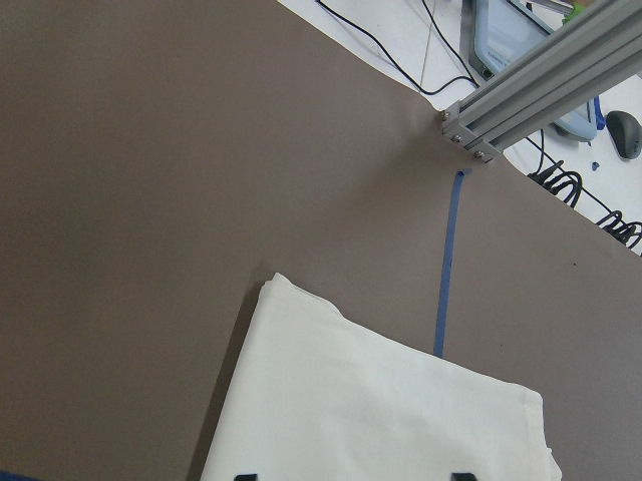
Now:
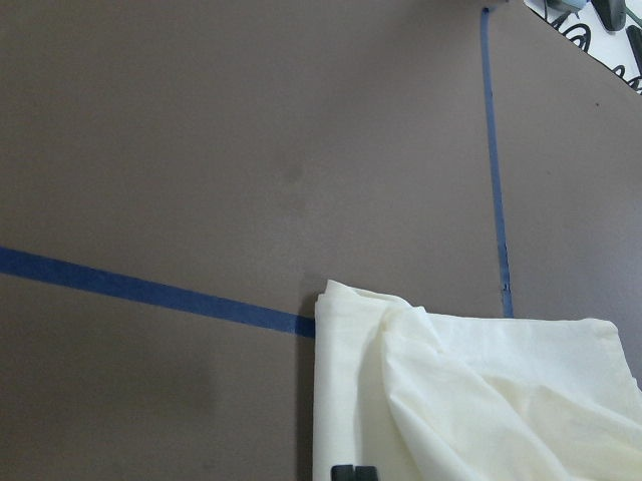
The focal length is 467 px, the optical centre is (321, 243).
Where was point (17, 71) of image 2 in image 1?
out of view
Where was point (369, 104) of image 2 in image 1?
[310, 278]
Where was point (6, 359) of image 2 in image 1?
out of view
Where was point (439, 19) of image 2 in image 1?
[406, 184]
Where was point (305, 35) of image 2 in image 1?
[258, 212]
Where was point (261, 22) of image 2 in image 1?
[215, 202]
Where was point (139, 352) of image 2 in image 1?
out of view
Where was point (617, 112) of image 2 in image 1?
[594, 269]
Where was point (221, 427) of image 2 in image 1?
out of view
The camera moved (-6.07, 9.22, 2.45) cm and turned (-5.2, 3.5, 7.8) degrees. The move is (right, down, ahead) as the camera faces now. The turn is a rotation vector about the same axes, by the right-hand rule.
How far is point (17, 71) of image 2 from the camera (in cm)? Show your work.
Match in image 1: out of view, so can't triangulate
Depth by eye ≈ 20.3 cm
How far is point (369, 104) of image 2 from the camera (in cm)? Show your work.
Match in image 1: (310, 278)
Lens distortion: small
With the camera's turn undone = (310, 278) rotated by (5.2, -3.5, -7.8) degrees = (283, 239)
Disparity in y = 239 - 104 = 135 px
Pixels from centre = 239 - 243 = -4 px
Depth = (focal length * move down - pixels from centre * move ahead) / disparity = (467 * 9.22 - (-4) * 2.45) / 135 = (4305.74 - (-9.8)) / 135 = 4315.54 / 135 = 32.0 cm
